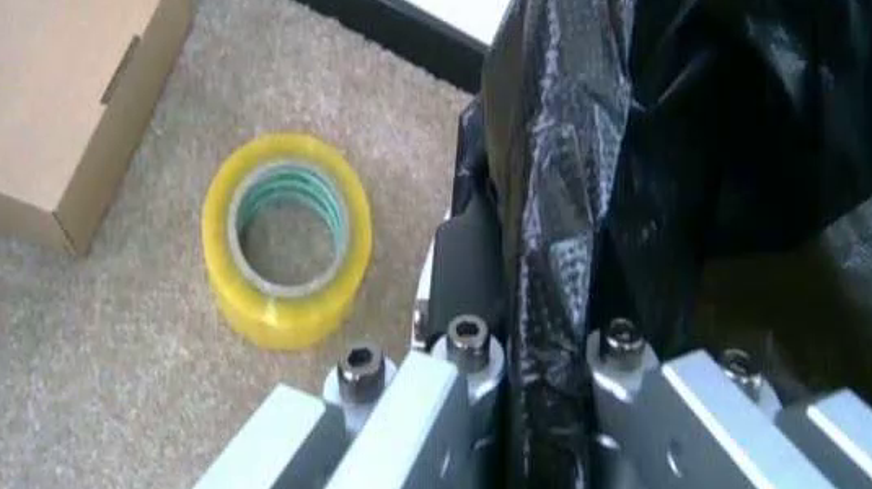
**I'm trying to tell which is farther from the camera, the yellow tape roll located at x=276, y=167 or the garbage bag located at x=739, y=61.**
yellow tape roll

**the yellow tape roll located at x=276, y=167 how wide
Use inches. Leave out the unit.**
4.8

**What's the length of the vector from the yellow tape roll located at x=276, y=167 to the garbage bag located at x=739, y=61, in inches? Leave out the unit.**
14.0

